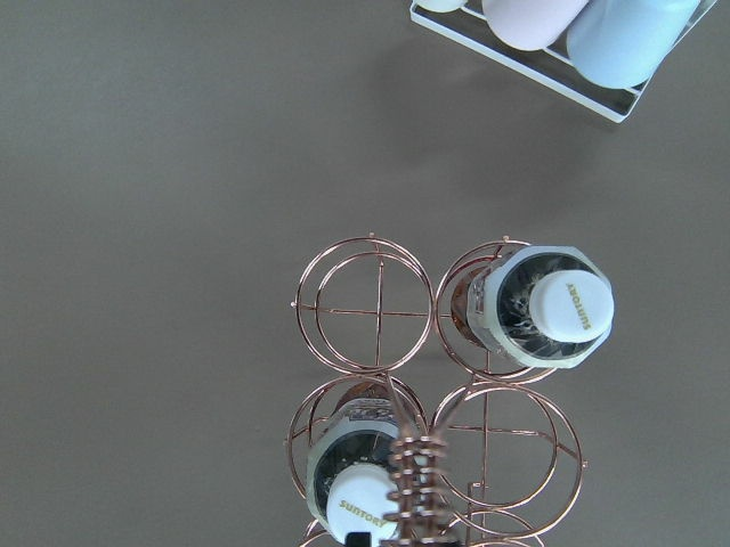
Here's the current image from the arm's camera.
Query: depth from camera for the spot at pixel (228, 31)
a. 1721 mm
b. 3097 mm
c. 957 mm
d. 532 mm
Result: d
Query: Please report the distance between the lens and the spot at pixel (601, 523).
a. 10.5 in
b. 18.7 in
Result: b
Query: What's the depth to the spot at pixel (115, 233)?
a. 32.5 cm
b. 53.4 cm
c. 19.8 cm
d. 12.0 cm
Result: b
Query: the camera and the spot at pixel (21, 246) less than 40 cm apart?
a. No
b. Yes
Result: a
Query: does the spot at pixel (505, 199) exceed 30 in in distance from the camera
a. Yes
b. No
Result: b
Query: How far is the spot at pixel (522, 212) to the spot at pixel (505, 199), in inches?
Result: 0.8 in
